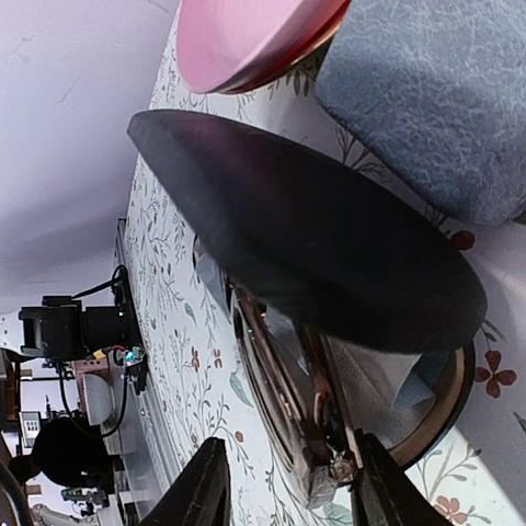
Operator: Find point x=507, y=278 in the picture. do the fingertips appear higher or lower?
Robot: Lower.
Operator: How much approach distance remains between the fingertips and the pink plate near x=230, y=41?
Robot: ~0.165 meters.
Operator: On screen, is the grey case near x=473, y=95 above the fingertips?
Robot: Yes.
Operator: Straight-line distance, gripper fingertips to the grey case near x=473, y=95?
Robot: ~0.096 meters.
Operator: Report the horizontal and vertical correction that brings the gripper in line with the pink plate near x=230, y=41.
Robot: Left: 0.032 meters, up: 0.122 meters.
